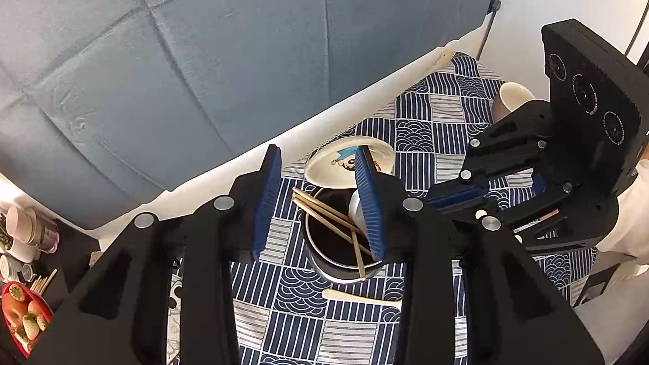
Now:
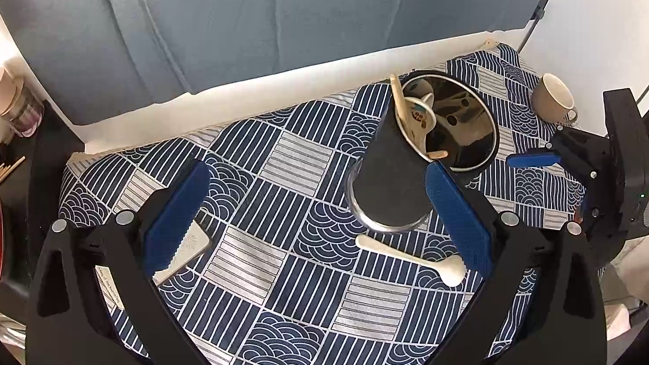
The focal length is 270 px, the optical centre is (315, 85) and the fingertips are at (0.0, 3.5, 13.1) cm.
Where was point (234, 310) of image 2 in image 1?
[242, 355]
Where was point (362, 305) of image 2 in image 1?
[338, 341]
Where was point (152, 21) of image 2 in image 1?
[116, 155]
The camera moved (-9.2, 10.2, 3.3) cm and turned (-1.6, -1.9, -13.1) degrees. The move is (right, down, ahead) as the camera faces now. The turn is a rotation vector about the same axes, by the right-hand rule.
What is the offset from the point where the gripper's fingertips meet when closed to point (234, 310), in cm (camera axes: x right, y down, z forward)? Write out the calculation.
Match in image 1: (242, 355)
Lens distortion: too large to triangulate
Depth ~ 20.2 cm
Right of the camera ~ -8.7 cm
Down from the camera ~ 23.9 cm
From the fingertips = (right, down, depth) - fingertips = (-8.7, 23.9, 20.2) - (0.0, 3.5, 13.1) = (-8.7, 20.4, 7.1) cm
Would closing now pinch that exact spot? no
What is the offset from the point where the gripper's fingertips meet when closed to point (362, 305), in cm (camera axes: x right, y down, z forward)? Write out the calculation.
Match in image 1: (338, 341)
Lens distortion: too large to triangulate
Depth ~ 21.8 cm
Right of the camera ~ 5.1 cm
Down from the camera ~ 23.9 cm
From the fingertips = (right, down, depth) - fingertips = (5.1, 23.9, 21.8) - (0.0, 3.5, 13.1) = (5.1, 20.4, 8.7) cm
Would closing now pinch that exact spot? no
